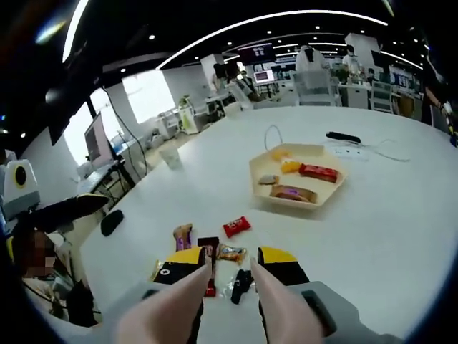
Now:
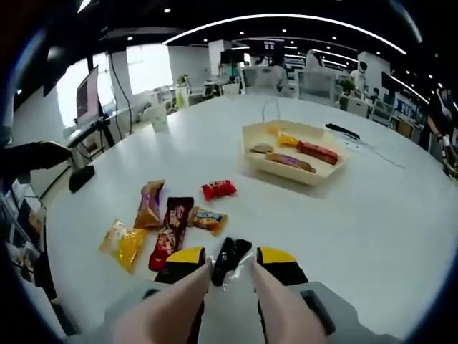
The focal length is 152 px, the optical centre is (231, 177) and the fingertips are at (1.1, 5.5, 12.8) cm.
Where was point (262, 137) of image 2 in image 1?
[268, 165]
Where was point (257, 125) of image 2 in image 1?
[261, 156]
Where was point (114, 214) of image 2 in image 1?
[152, 255]
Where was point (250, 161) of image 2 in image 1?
[259, 198]
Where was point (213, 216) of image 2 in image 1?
[235, 250]
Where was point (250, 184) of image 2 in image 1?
[261, 217]
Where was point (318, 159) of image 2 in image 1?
[320, 180]
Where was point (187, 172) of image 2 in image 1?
[208, 212]
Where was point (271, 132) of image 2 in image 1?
[275, 158]
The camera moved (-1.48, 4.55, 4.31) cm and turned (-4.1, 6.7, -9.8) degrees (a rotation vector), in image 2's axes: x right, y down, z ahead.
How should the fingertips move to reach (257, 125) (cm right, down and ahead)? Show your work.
In image 1: (261, 156)
Lens distortion: too large to triangulate
Depth by eye ≈ 31.0 cm
Right of the camera ≈ 5.6 cm
Down from the camera ≈ -11.2 cm
From the fingertips = (right, down, depth) - fingertips = (5.6, -11.2, 31.0) - (1.1, 5.5, 12.8) = (4.5, -16.7, 18.2) cm
Would the fingertips close on that exact spot? no
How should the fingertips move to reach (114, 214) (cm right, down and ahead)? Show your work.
In image 1: (152, 255)
Lens distortion: too large to triangulate
Depth by eye ≈ 17.6 cm
Right of the camera ≈ -18.0 cm
Down from the camera ≈ 5.6 cm
From the fingertips = (right, down, depth) - fingertips = (-18.0, 5.6, 17.6) - (1.1, 5.5, 12.8) = (-19.1, 0.1, 4.8) cm
Would the fingertips close on that exact spot? no
